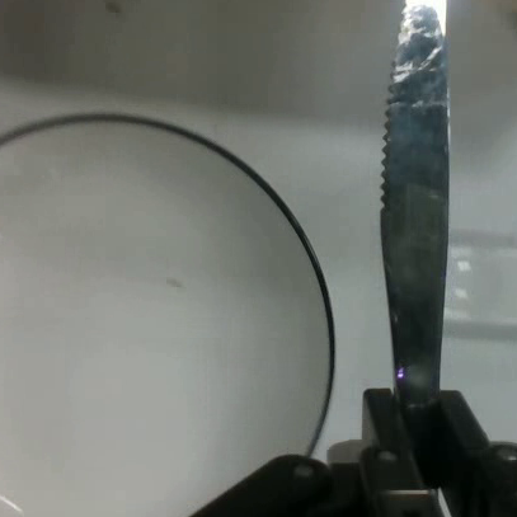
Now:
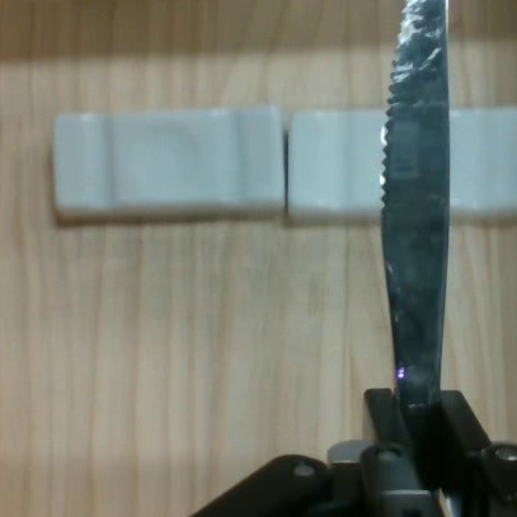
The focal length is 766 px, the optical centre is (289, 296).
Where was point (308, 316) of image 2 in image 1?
out of view
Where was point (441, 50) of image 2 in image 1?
moved
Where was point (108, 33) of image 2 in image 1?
out of view
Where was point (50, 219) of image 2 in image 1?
out of view
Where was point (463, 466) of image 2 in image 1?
on the gripper
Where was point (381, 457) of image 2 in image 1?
on the gripper
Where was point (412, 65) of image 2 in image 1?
moved
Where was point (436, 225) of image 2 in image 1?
moved
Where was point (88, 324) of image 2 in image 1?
out of view
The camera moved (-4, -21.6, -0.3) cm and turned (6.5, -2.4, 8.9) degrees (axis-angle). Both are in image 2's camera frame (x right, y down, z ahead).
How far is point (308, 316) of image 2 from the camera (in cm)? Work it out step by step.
Match in image 1: out of view, so can't triangulate
Depth ≈ 36.0 cm
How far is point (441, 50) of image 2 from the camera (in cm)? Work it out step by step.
Match in image 1: it moved, so can't triangulate
Depth ≈ 16.8 cm
